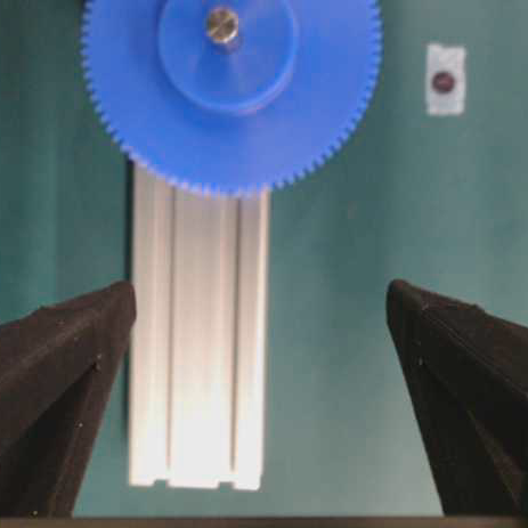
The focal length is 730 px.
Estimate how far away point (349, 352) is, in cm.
34.2
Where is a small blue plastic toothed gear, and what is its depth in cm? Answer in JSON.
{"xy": [228, 96], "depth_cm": 28.2}
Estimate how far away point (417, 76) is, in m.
0.337
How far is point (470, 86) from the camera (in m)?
0.337
